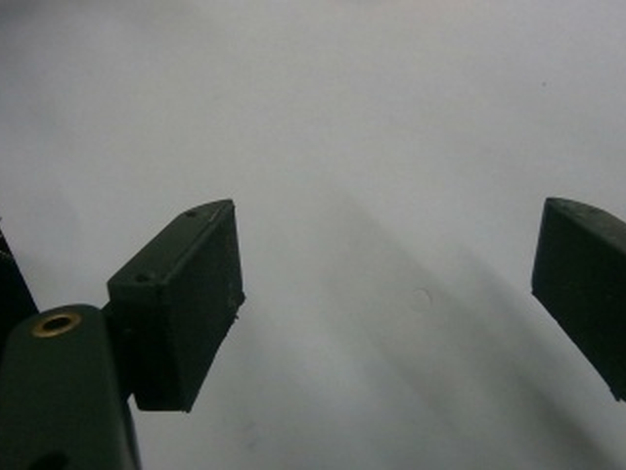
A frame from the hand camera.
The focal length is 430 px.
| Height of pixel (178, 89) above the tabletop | 0.000 m. |
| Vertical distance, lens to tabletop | 0.124 m. |
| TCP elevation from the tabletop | 0.020 m. |
